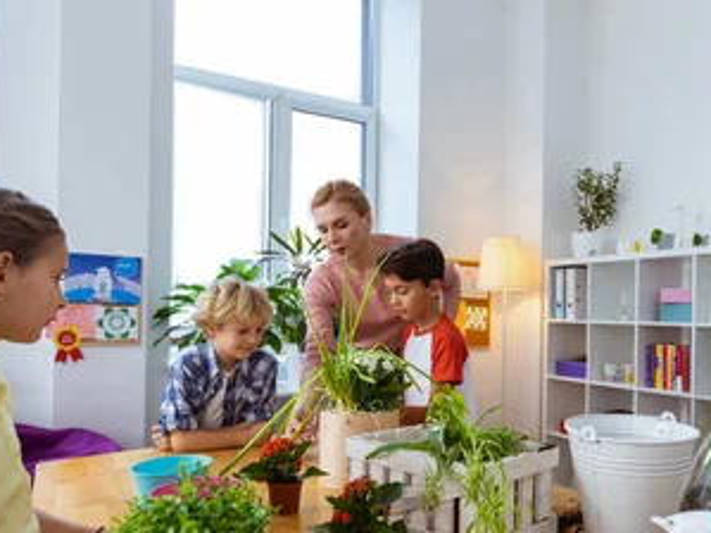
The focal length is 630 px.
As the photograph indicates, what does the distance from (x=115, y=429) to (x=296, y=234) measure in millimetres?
1438

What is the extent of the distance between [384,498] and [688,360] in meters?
2.65

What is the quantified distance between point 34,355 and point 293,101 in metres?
2.18

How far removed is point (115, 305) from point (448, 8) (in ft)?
9.19

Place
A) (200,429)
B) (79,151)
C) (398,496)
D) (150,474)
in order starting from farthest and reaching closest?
(79,151) → (200,429) → (150,474) → (398,496)

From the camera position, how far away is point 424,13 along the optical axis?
422 centimetres

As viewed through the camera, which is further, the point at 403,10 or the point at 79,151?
the point at 403,10

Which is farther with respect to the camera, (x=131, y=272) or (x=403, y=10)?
(x=403, y=10)

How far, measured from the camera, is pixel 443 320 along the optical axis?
1.84 metres

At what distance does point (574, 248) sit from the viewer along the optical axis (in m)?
3.78

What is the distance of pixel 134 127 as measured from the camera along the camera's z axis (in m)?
3.45

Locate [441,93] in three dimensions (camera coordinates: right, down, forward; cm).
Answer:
(60, -113, 425)

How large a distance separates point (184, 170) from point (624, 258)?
2.62 meters

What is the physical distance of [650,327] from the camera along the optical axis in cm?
334

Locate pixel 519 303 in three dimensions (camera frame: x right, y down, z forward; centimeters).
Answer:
(113, 25, 413)

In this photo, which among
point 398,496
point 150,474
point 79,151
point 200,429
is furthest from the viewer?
point 79,151

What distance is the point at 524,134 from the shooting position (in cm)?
425

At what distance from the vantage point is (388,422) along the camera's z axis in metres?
1.24

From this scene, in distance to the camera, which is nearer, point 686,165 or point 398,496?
point 398,496

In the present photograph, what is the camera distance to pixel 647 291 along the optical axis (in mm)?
3286

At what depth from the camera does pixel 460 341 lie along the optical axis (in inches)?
72.0

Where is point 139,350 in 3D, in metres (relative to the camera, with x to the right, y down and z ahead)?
(-1.08, 0.45, 3.41)

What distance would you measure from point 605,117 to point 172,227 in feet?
9.13
